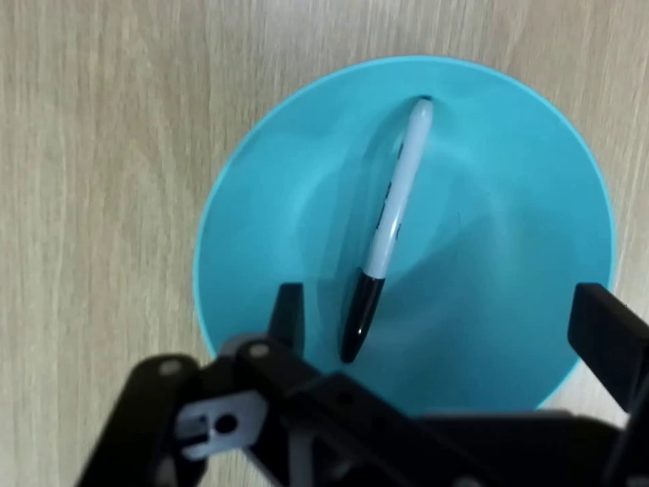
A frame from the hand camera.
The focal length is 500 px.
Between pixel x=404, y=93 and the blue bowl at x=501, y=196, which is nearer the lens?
Pixel x=404, y=93
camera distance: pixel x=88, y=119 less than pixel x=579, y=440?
No
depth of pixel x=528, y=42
About 0.235m
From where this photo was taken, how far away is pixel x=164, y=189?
About 0.241m
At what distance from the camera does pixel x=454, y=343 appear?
About 0.251m
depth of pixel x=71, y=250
About 0.246m
